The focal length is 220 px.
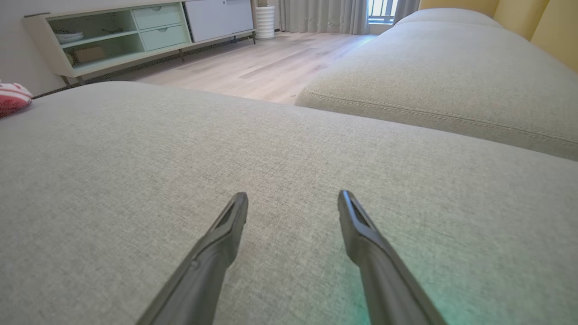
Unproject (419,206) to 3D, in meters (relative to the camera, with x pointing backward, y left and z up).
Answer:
(-0.122, -0.073, -0.015)

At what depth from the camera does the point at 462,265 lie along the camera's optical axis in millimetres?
95

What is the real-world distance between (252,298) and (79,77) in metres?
2.182

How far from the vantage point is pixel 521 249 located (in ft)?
0.329

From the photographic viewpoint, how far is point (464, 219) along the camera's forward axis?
115mm

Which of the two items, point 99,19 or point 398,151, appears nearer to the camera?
point 398,151

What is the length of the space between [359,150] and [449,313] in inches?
4.60

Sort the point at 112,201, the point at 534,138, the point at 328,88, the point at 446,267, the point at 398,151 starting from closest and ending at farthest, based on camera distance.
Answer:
1. the point at 446,267
2. the point at 112,201
3. the point at 398,151
4. the point at 534,138
5. the point at 328,88

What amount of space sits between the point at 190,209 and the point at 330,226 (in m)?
0.078

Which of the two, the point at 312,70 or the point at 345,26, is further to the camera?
the point at 345,26

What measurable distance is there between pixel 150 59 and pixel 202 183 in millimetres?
2500

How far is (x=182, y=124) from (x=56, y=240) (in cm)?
13.5

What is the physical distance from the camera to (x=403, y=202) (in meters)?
0.125

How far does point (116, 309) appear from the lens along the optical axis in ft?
0.283

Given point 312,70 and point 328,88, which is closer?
point 328,88

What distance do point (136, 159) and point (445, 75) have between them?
18.36 inches

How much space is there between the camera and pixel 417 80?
0.372 metres

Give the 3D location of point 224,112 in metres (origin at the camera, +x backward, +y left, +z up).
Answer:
(-0.240, 0.070, 0.073)

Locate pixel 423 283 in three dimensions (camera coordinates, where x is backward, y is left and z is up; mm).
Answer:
(-89, -55, -42)

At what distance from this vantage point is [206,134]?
0.197m

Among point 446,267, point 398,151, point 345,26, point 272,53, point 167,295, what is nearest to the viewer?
point 167,295

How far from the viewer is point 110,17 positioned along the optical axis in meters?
1.574

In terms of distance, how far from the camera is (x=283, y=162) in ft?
0.518
